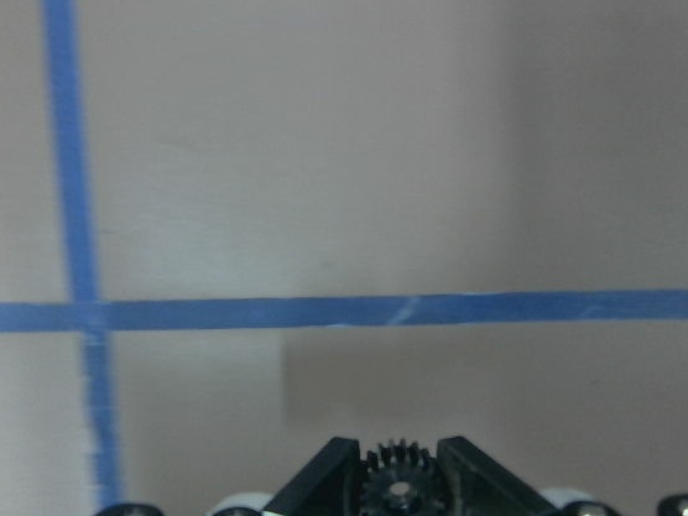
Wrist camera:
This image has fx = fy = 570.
The spot at (58, 171) has a depth from the camera of 186 mm.
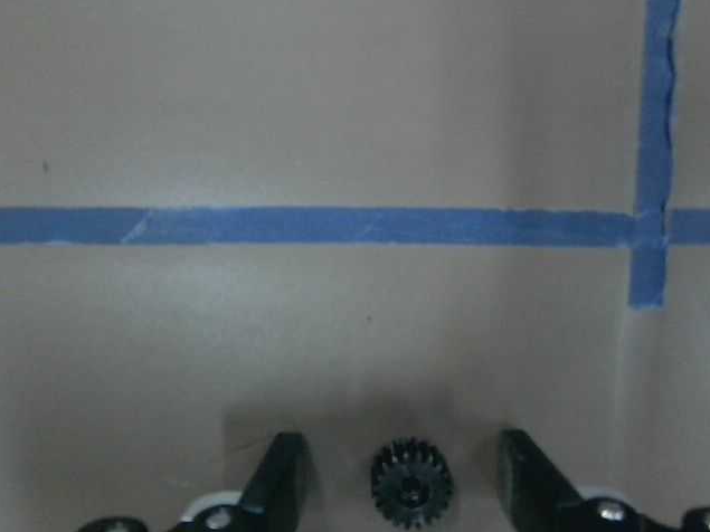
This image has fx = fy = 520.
The spot at (457, 84) has a depth from the camera of 138 mm.
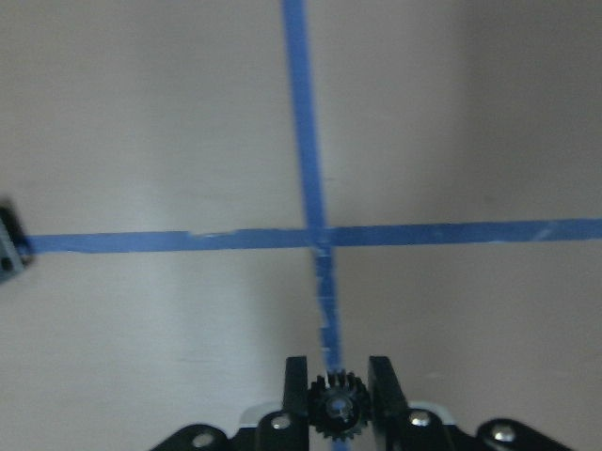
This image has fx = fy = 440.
The spot at (451, 44) has a depth from the camera of 192 mm.
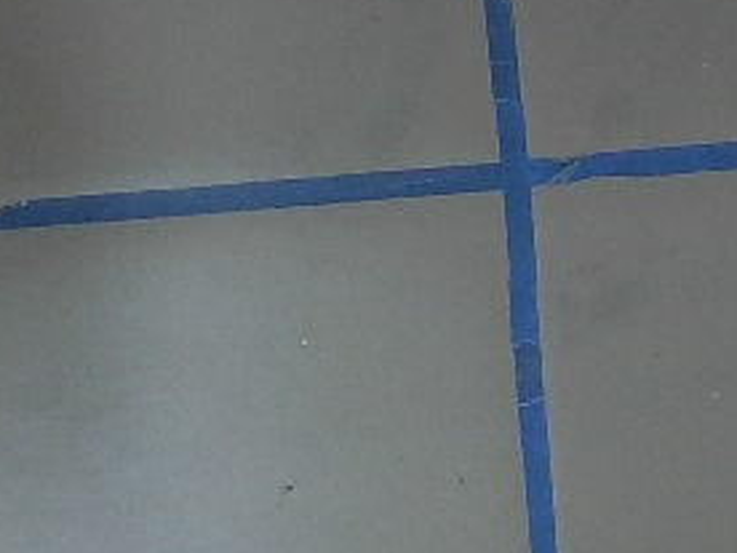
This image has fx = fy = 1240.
The spot at (441, 548) has a depth from the camera of 469 mm.
